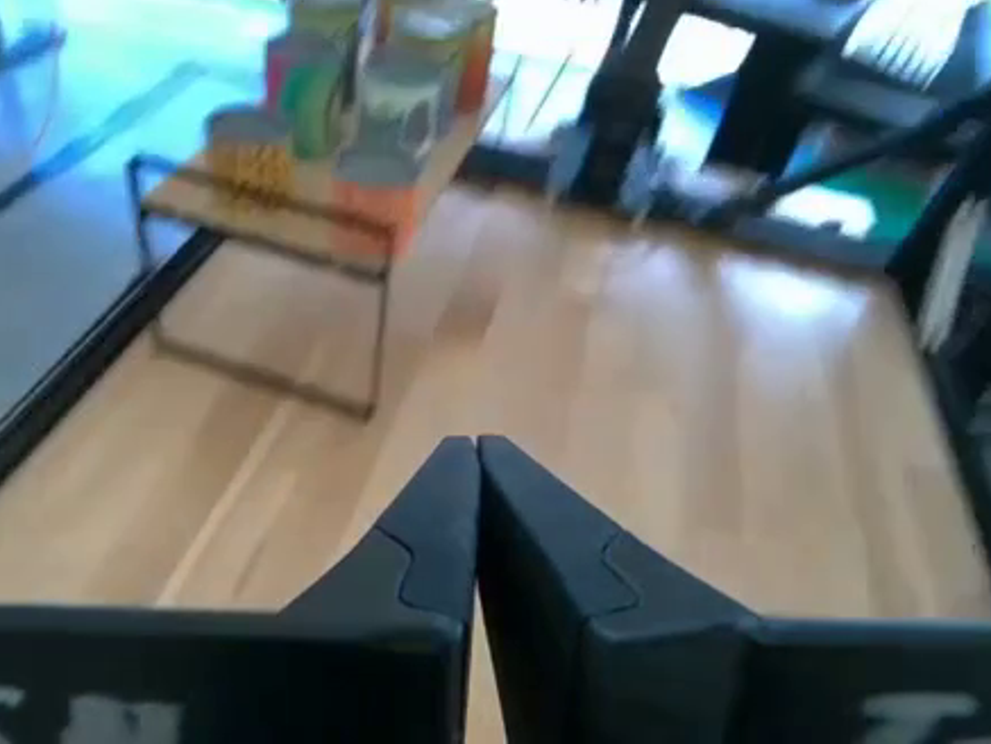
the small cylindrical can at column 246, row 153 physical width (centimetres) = 6.0
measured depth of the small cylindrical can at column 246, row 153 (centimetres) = 51.1
